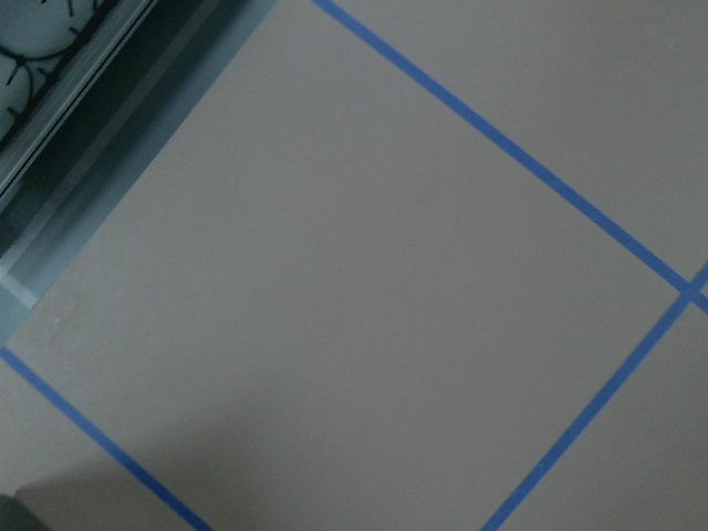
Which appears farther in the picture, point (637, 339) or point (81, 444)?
point (81, 444)

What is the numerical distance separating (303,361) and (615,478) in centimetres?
26.2

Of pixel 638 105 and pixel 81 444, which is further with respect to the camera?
pixel 81 444

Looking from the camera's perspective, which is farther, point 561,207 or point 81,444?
point 81,444

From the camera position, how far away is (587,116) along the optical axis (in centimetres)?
40.3

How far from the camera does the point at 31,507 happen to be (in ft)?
1.424

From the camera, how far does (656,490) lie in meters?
0.398

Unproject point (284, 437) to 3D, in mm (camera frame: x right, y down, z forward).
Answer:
(-56, 139, 420)

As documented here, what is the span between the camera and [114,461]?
43.0 centimetres

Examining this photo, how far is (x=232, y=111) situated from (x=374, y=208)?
143mm

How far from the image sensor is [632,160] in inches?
15.75

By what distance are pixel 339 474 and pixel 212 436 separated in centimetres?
10.8

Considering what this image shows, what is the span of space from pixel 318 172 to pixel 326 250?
0.212 ft

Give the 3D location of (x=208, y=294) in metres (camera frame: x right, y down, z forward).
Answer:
(-0.120, 0.023, 0.426)

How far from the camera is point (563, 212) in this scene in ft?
1.326

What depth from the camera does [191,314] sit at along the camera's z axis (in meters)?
0.427

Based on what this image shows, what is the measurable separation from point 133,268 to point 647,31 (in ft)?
1.495

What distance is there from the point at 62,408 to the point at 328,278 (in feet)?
0.825

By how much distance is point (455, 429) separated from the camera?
41.0cm

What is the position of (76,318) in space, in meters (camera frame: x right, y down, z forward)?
(-0.234, 0.043, 0.433)

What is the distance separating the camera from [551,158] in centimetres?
40.5
